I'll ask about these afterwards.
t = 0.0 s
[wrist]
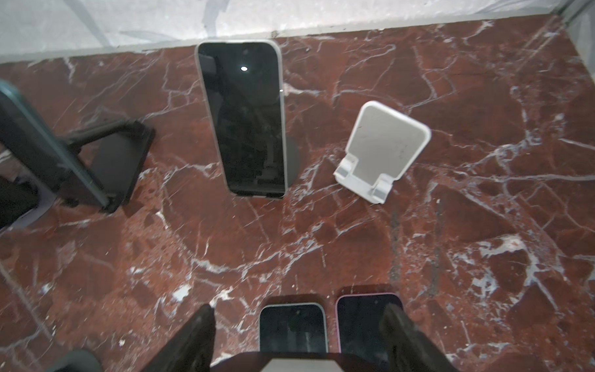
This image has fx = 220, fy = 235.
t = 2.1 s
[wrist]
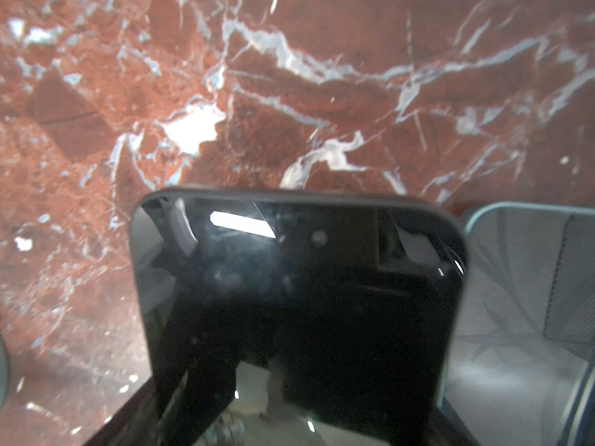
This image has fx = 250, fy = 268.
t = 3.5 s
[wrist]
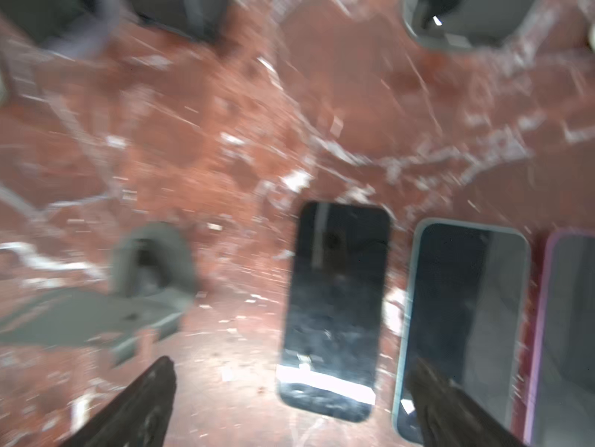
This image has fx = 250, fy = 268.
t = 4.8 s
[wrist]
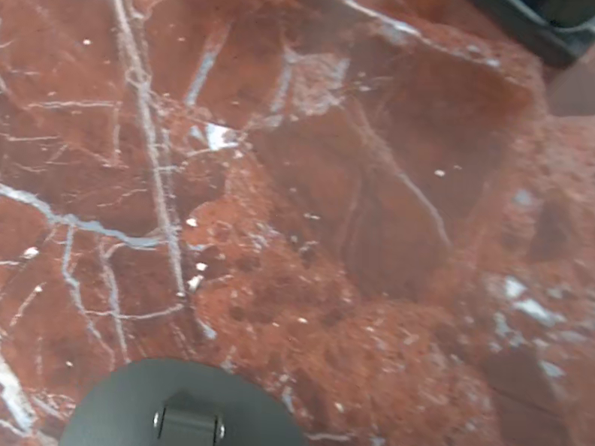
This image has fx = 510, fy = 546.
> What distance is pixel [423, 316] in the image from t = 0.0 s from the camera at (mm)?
235 mm.
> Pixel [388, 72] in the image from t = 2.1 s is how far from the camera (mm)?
91 mm.
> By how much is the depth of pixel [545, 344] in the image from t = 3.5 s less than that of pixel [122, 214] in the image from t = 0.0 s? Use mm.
122 mm.
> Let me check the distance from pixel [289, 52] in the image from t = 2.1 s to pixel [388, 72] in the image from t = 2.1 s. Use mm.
35 mm.
